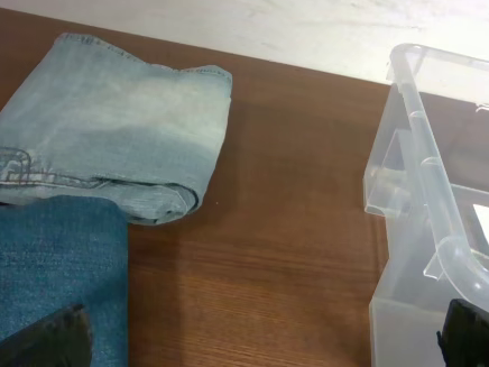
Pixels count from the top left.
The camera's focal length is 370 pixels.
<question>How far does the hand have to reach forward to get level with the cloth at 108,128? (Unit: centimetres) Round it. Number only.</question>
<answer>23</answer>
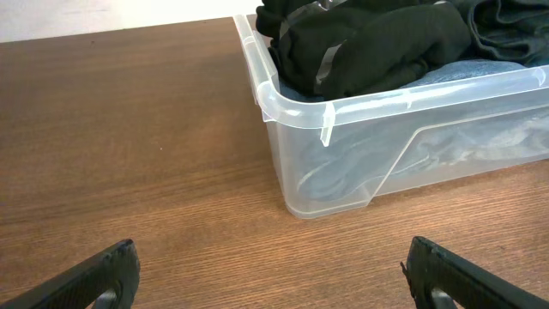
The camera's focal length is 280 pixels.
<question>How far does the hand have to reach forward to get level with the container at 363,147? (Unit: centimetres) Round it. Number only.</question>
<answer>9</answer>
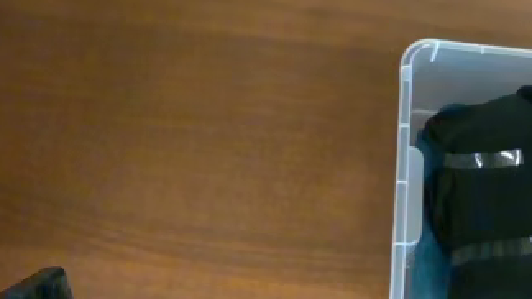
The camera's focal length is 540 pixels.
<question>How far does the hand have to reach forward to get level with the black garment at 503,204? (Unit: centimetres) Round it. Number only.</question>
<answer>30</answer>
